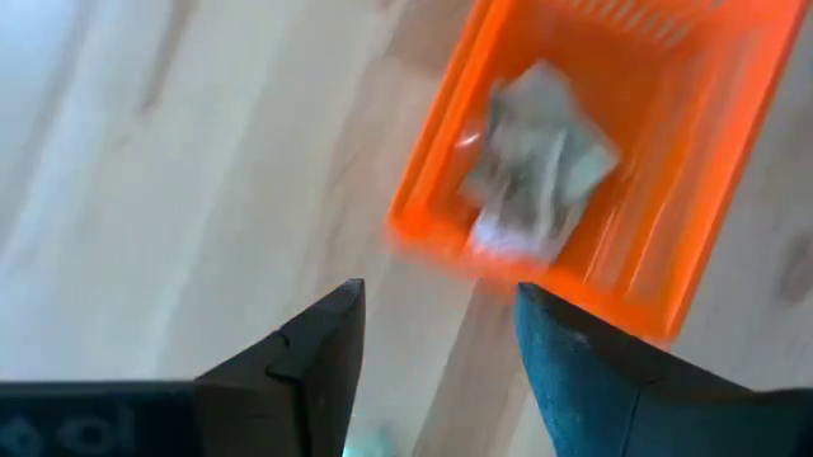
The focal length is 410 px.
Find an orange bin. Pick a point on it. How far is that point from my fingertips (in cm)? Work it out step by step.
Where the fingertips would meet: at (447, 304), depth ≈ 11.0 cm
Orange bin: at (670, 64), depth ≈ 20.3 cm
Ahead = object depth − fingertip depth = 20.3 − 11.0 = 9.3 cm
Right of the fingertips ≈ 12.0 cm
Down from the fingertips ≈ -10.3 cm
Distance = √(ahead² + right² + down²) = √(9.3² + 12.0² + (-10.3)²) = 18.3 cm
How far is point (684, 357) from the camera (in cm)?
20.6
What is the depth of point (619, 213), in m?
0.200
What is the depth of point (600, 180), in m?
0.189
